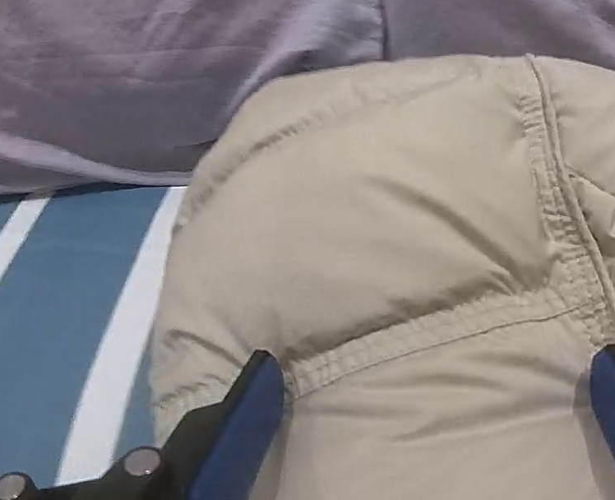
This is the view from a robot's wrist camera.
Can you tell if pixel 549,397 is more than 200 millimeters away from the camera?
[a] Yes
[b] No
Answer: b
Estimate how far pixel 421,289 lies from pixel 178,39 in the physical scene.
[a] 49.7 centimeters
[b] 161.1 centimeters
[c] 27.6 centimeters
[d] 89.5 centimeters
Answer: c
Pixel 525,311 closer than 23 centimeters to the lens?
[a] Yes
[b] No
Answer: a
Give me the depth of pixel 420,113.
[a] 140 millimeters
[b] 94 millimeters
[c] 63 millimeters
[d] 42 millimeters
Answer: a
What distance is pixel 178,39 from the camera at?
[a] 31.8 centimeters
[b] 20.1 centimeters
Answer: a
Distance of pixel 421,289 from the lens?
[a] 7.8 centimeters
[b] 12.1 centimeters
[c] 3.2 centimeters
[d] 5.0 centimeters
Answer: b
